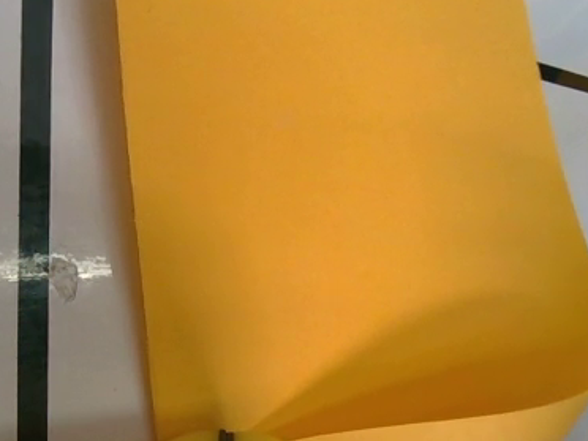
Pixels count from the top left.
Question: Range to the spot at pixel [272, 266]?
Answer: 0.097 metres

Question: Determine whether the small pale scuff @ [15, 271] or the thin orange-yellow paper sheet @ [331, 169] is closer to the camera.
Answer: The small pale scuff

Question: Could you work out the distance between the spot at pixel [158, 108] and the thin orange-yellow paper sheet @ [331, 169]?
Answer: 0.033 metres

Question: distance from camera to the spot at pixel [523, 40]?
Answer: 0.142 metres

